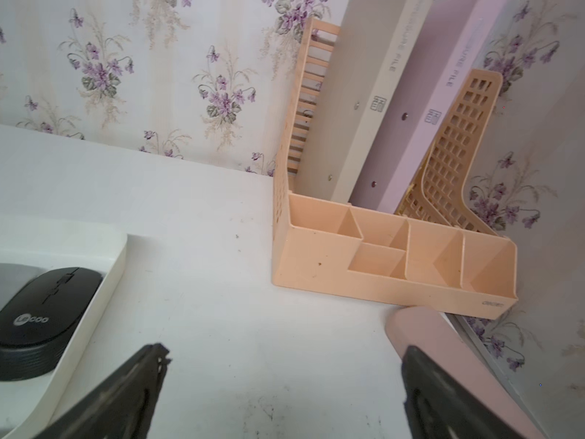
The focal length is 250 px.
Question: What depth does the camera see the surface at (505, 37) at in inches?
Answer: 17.1

Question: Tell me how far into the scene the surface at (12, 60) sits, measured from the camera. [inches]
Answer: 16.6

Question: Could you check which is nearer to the camera, the surface at (371, 18) or the surface at (73, 271)?
Answer: surface at (73, 271)

